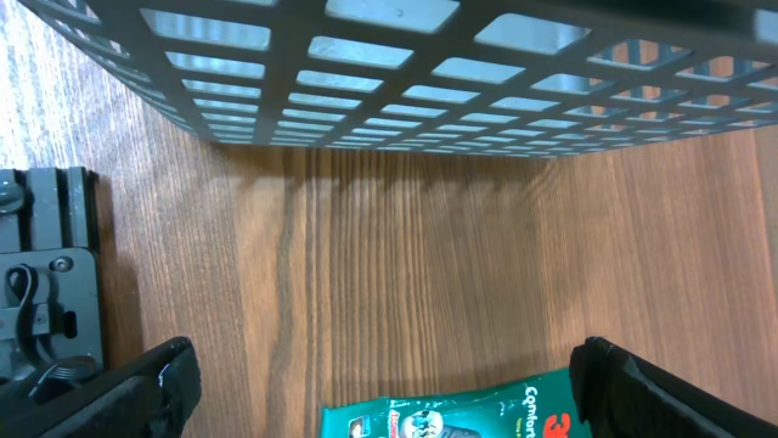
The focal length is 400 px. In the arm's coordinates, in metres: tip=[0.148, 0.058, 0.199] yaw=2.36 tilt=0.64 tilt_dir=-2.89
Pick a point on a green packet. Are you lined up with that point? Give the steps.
Green packet: pixel (519, 409)
Spot straight below the gripper: (284, 285)
Error right in the picture ≈ 0.202 m
Error up in the picture ≈ -0.110 m
Picture right, in the arm's axes = (cos(yaw), sin(yaw)) = (cos(2.36), sin(2.36)) = (-0.710, 0.704)
Picture up, in the arm's axes = (-sin(yaw), cos(yaw)) = (-0.704, -0.710)
Move = error right · picture right + error up · picture up = 0.202 · (-0.710, 0.704) + (-0.110) · (-0.704, -0.710) = (-0.066, 0.220) m
Target = tip + move = (0.148, 0.058) + (-0.066, 0.220) = (0.082, 0.278) m
Length of the move = √((-0.066)² + 0.220²) = 0.230 m
Lined up (within 0.02 m)? 0.230 ≥ 0.02, so no
